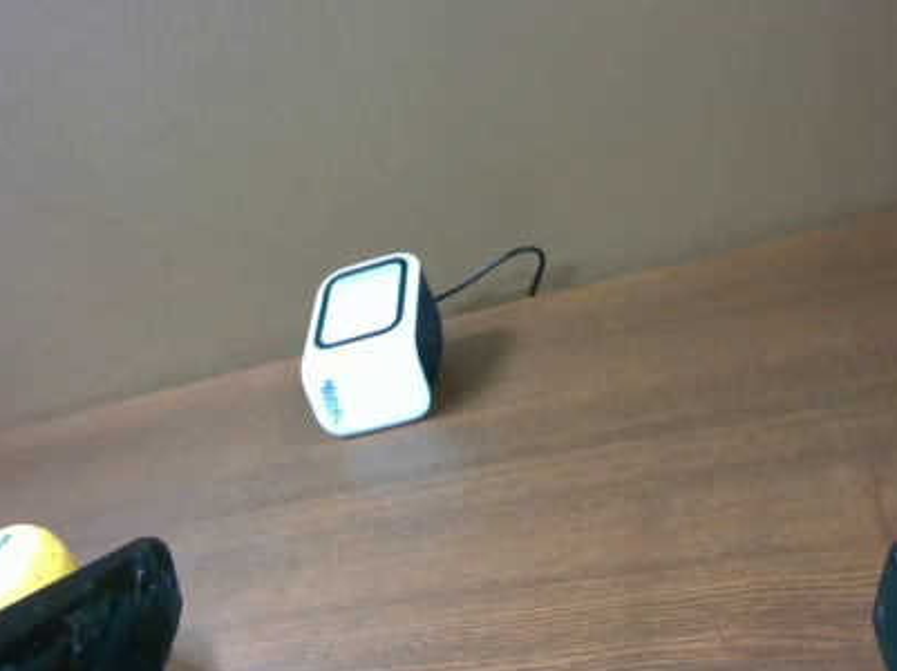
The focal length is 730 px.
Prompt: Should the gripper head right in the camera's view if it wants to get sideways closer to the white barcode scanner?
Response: no

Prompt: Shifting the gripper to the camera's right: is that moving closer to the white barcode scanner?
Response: no

